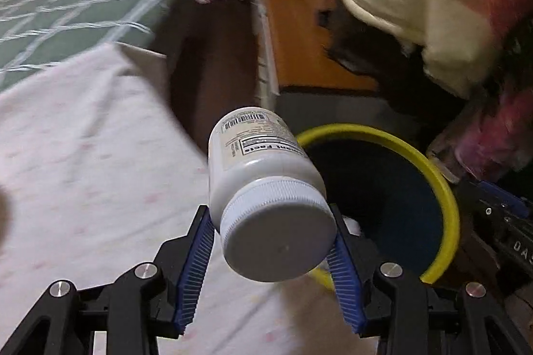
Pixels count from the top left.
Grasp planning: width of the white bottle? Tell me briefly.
Something like 4.4cm.
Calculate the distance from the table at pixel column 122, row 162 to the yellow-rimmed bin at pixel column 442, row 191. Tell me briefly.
Approximately 36.6cm.
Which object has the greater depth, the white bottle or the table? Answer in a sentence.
The table is further.
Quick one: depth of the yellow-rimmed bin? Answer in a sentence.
The depth is 32.0cm.
